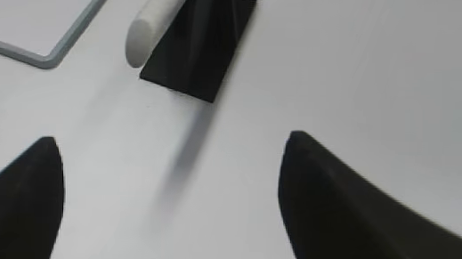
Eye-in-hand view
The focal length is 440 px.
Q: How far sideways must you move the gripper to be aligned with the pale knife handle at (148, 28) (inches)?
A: 0.5 left
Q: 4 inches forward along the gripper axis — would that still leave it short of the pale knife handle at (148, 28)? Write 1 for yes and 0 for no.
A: 1
